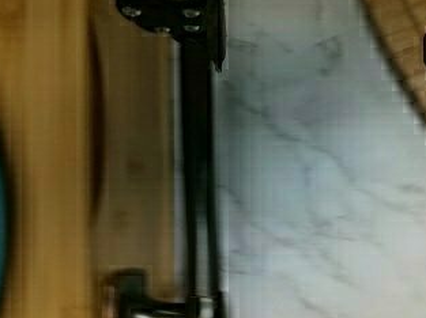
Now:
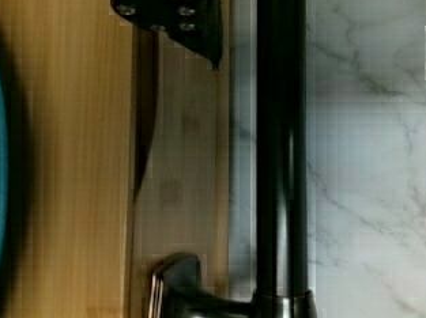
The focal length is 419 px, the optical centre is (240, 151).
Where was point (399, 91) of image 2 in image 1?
[298, 138]
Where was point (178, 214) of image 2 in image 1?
[127, 238]
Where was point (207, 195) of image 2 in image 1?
[151, 222]
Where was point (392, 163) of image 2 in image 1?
[296, 193]
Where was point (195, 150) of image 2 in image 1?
[141, 188]
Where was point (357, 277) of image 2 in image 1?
[271, 283]
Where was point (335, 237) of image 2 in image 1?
[254, 252]
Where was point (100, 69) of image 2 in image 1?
[69, 137]
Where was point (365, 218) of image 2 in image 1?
[276, 236]
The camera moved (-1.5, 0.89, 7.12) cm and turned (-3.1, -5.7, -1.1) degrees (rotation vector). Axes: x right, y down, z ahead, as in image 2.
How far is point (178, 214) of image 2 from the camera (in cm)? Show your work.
In image 1: (127, 238)
Lens distortion: small
Without the rotation = (127, 238) rotated by (3.1, 5.7, 1.1) degrees = (170, 211)
Disparity in x = 170 − 178 = -8 px, too small to triangulate
Depth ≈ 19.3 cm
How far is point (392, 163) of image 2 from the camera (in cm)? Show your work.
In image 1: (296, 193)
Lens distortion: small
Without the rotation = (296, 193) rotated by (3.1, 5.7, 1.1) degrees = (338, 172)
Disparity in x = 338 − 392 = -54 px
Pixels from centre = 338 − 240 = 98 px
Depth = (focal length × move right − pixels from centre × move ahead) / disparity = (419 × (-1.5) − 98 × 7.12) / (-54) = (-628.5 − 697.76) / (-54) = -1326.26 / (-54) = 24.6 cm
